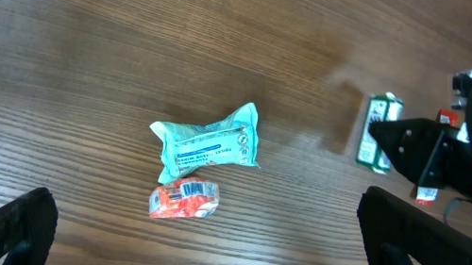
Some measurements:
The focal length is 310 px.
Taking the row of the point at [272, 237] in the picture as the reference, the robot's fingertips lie above it.
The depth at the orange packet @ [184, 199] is 0.33 metres.
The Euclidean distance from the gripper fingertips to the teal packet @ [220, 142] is 0.24 metres.
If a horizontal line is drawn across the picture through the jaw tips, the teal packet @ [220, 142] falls above it.
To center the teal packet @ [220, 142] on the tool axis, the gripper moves 0.01 metres to the right and 0.12 metres down.
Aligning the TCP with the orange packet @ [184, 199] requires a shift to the left.
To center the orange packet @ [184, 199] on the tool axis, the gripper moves 0.03 metres to the left and 0.17 metres down.
